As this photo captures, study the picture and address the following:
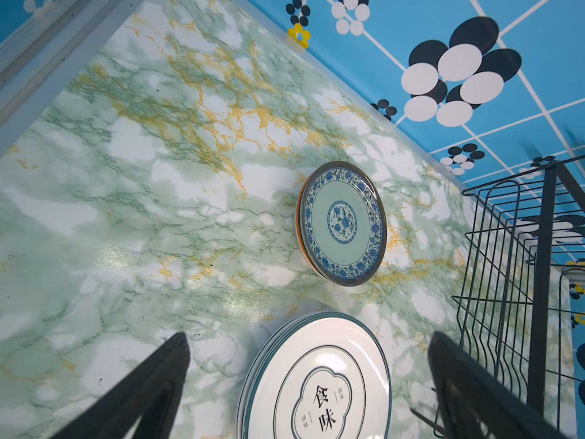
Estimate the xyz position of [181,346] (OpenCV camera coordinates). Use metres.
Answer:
(-0.041, 0.044, 0.096)

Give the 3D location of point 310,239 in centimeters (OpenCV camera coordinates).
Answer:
(2.2, 2.1, 29.2)

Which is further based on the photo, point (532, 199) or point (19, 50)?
point (532, 199)

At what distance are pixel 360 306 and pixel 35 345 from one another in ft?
1.124

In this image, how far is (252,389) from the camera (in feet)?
0.809

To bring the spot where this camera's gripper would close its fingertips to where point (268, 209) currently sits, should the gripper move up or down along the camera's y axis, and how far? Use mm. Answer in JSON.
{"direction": "up", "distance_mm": 59}

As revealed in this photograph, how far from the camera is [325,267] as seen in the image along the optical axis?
0.971 feet

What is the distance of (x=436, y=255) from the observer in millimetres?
446

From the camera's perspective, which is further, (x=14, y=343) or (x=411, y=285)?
(x=411, y=285)

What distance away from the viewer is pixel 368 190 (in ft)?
1.168

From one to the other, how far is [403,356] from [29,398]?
0.420 meters

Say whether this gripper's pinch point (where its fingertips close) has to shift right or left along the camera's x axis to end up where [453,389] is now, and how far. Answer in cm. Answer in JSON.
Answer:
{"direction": "right", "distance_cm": 4.8}

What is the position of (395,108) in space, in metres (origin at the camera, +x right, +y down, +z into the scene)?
(0.194, -0.194, 0.441)

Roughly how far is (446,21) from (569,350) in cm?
82.0

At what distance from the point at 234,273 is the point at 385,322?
0.241 m

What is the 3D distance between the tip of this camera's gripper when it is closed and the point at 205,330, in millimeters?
208

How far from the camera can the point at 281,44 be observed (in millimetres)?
358

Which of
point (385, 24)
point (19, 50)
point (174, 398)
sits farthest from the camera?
point (385, 24)

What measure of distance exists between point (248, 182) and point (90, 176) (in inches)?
6.09

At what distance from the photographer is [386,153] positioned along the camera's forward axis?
1.393 feet

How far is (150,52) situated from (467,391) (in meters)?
0.375

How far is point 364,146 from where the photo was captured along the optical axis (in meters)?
0.405

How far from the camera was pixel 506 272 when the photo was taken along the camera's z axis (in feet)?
1.769

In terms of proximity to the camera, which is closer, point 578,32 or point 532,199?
point 578,32

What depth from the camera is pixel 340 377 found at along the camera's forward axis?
0.976 ft

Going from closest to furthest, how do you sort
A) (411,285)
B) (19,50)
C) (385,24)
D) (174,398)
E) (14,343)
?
1. (174,398)
2. (14,343)
3. (19,50)
4. (385,24)
5. (411,285)

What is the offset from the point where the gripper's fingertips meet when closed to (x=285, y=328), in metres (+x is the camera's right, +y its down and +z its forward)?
(-0.012, 0.069, 0.186)
